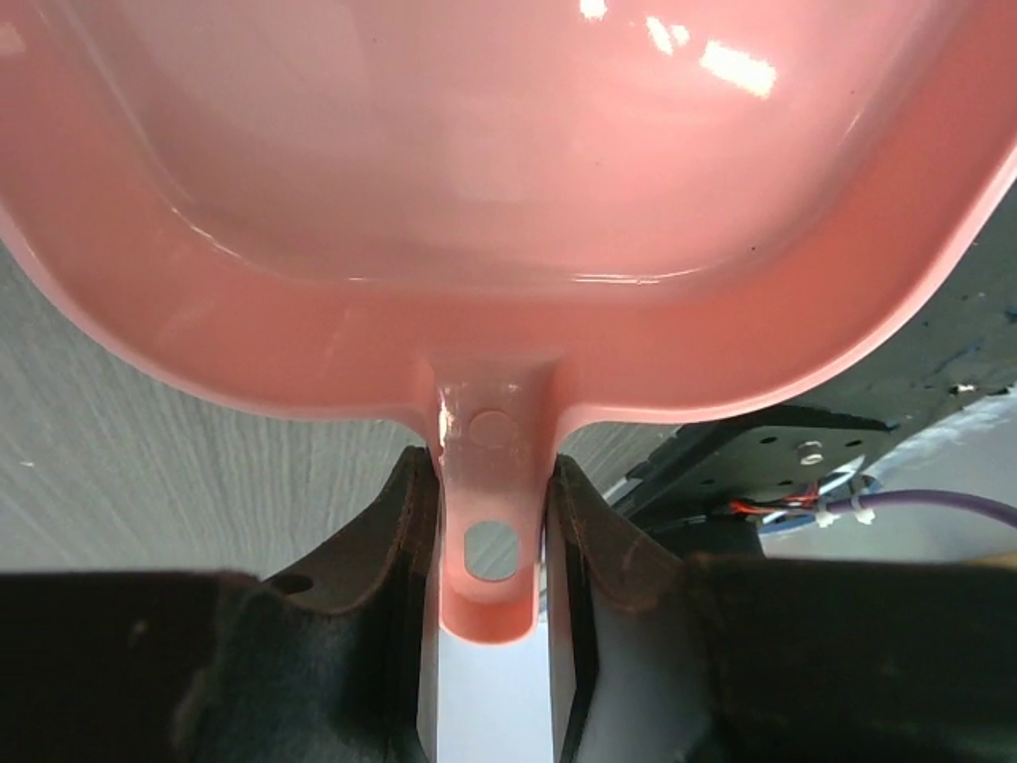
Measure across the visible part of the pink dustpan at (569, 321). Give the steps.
Real size ≈ 13.2 cm
Edges: (77, 321), (901, 321)
Apparent size = 901 - 77 = 824 px
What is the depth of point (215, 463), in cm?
21.1
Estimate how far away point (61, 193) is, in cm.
9.4
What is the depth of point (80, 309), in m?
0.10
